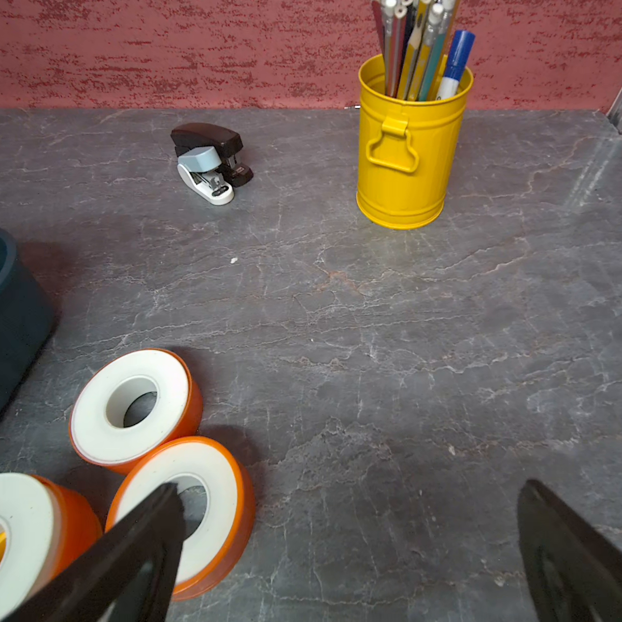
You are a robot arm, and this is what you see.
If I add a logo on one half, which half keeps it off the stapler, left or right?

right

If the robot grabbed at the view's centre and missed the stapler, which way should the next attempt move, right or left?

left

